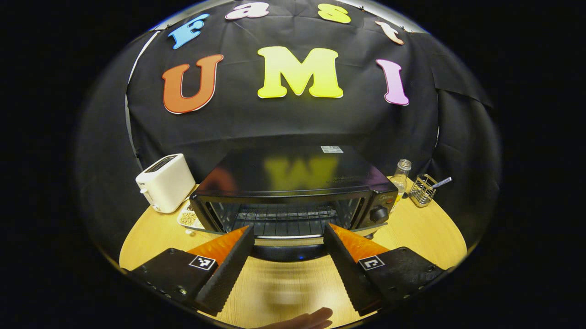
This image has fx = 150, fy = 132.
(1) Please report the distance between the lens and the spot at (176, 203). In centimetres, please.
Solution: 34.8 centimetres
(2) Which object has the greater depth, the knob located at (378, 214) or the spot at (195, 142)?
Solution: the spot at (195, 142)
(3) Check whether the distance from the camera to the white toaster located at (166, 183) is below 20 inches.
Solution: yes
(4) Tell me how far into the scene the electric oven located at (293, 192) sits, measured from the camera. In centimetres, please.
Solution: 17.8 centimetres
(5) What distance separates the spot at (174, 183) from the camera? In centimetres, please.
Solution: 35.5 centimetres
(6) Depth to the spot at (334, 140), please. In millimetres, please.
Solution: 535 millimetres
